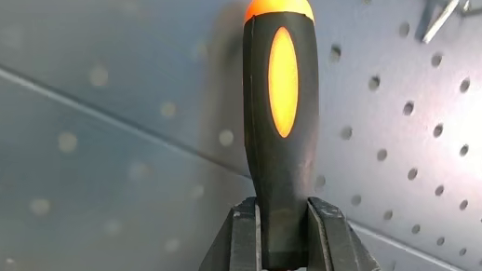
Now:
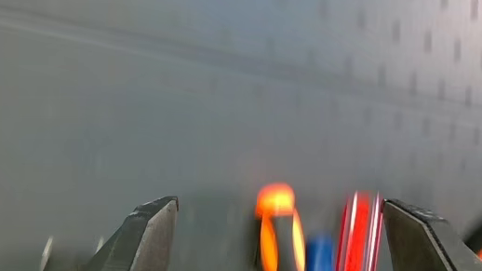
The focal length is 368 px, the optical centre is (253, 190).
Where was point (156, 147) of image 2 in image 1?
[98, 243]
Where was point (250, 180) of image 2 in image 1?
out of view
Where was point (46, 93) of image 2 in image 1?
out of view
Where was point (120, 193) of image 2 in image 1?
out of view
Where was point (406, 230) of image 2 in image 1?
on the gripper
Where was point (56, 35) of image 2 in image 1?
out of view
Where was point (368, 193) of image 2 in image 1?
out of view
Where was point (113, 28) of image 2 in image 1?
[80, 82]
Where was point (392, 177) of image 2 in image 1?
out of view
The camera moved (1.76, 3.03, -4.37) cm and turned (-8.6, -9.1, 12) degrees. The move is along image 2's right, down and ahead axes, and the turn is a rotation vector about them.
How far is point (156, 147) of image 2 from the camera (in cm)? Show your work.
Match in image 1: (98, 243)
Lens distortion: small
With the camera's turn undone = (98, 243) rotated by (8.6, 9.1, -12) degrees = (172, 210)
Shift in y = 210 - 147 = 63 px
Pixels from centre = 210 - 190 = 20 px
Depth = (focal length · move down - pixels from centre · move ahead) / shift = (368 · 3.03 - 20 · (-4.37)) / 63 = (1115.04 - (-87.4)) / 63 = 1202.44 / 63 = 19.1 cm
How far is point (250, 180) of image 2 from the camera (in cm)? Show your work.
Match in image 1: out of view, so can't triangulate
Depth ≈ 21.8 cm
